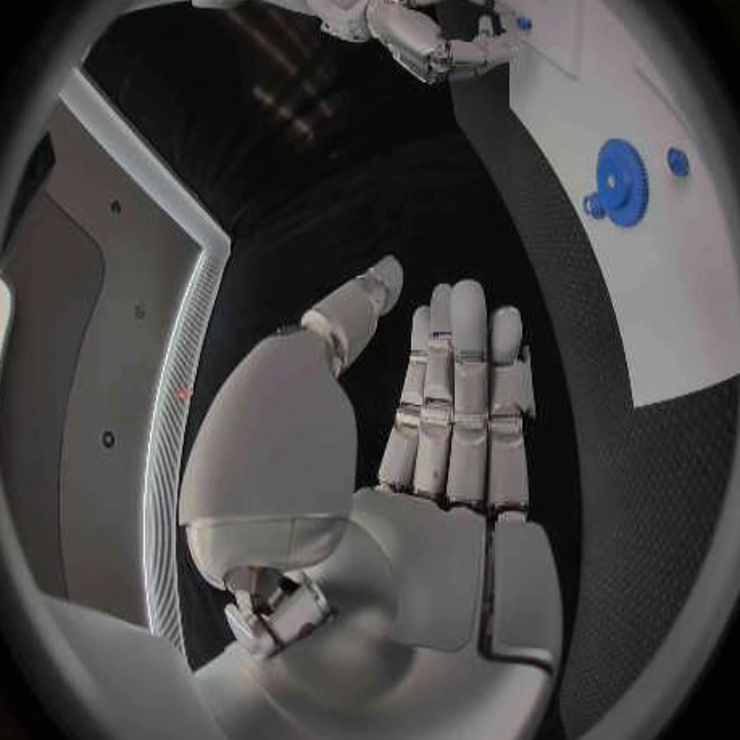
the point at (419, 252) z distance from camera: 83.3 cm
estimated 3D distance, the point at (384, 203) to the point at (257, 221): 104.7 cm
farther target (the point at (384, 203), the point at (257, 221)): the point at (257, 221)
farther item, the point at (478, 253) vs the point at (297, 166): the point at (297, 166)
